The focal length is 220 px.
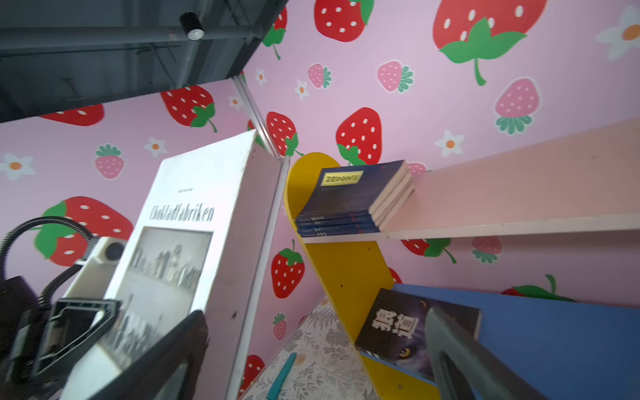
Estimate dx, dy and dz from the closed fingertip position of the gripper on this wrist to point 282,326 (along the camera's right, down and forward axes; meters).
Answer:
(-0.135, 0.444, 0.807)

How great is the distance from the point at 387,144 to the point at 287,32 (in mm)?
467

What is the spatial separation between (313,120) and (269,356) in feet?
2.761

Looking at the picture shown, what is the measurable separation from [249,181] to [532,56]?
1.750 feet

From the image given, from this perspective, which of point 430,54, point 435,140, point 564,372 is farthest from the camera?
point 435,140

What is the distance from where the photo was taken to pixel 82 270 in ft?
0.886

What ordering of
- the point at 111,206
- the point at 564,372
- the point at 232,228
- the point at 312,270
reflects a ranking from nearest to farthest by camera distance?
1. the point at 232,228
2. the point at 564,372
3. the point at 111,206
4. the point at 312,270

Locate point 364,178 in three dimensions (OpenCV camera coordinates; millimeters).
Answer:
(85, -28, 400)

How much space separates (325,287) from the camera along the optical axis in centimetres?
46.1

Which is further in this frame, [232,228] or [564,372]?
[564,372]

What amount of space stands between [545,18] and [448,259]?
1.786 ft

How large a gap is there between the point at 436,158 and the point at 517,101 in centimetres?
18.4

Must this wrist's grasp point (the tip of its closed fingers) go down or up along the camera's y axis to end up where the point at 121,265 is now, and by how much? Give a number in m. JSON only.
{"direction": "down", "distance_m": 0.022}

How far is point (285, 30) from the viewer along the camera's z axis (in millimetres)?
718

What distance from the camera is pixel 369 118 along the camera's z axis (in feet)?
2.140

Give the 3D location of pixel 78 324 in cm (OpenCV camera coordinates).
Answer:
(-24.3, 12.4, 22.8)

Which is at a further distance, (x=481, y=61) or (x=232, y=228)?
(x=481, y=61)

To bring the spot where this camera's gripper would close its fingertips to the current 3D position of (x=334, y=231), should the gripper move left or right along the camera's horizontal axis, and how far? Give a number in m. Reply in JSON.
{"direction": "right", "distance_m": 0.030}

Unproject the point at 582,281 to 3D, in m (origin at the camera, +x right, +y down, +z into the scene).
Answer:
(0.569, 0.173, 0.479)

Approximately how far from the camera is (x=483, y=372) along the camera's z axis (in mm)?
63

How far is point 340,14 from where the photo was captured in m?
0.583

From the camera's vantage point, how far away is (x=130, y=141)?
2.276 ft

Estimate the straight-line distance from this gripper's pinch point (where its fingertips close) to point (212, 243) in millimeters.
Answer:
106

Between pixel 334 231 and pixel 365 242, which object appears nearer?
pixel 334 231

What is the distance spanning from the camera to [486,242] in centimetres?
57.7

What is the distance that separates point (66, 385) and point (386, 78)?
0.716m

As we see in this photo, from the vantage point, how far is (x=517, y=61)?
409 millimetres
